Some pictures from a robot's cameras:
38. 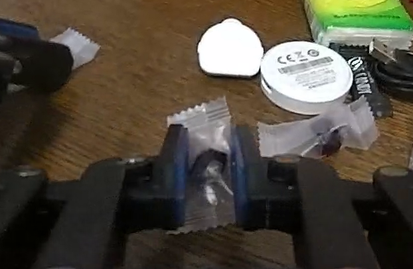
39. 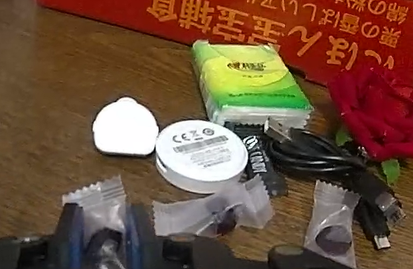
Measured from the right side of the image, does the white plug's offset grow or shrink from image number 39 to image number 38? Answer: shrink
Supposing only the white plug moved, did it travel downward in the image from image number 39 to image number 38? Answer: no
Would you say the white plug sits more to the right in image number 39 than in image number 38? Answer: no
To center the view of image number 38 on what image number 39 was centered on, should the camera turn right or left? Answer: right
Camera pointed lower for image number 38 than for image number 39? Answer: yes
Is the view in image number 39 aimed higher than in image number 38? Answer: yes
